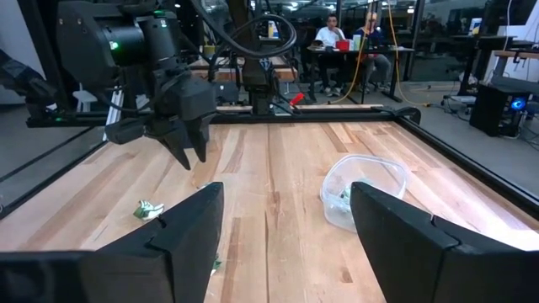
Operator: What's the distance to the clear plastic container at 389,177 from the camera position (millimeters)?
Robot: 466 mm.
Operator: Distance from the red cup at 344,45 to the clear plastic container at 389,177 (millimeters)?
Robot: 3315 mm.
